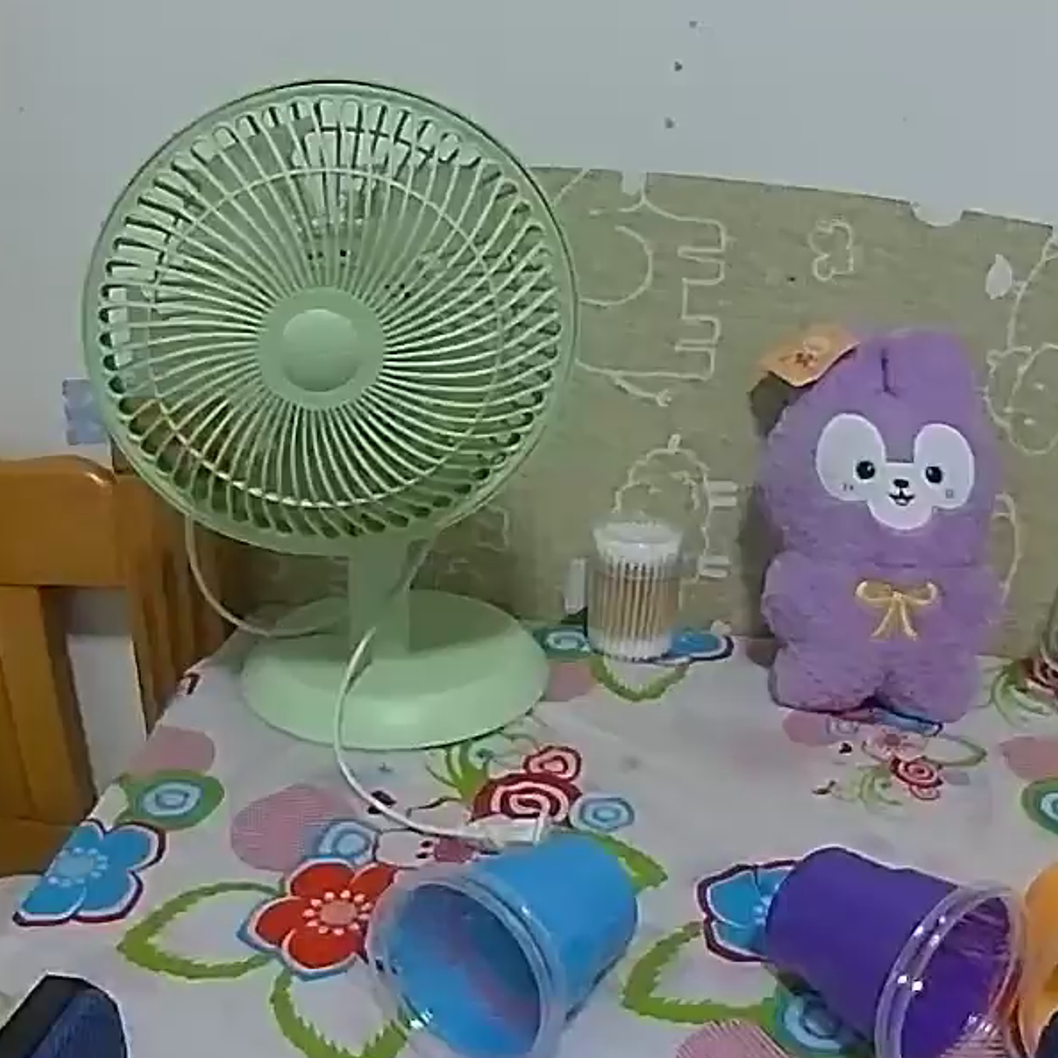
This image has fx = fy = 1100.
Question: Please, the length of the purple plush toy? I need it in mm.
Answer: Approximately 213mm.

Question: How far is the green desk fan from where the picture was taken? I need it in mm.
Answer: The depth is 422mm.

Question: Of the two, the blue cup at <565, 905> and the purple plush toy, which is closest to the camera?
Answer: Closer: the blue cup

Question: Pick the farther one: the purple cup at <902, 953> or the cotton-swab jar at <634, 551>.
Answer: Looks like the cotton-swab jar.

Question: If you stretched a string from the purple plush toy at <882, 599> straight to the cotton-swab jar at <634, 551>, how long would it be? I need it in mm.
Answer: 151mm or so.

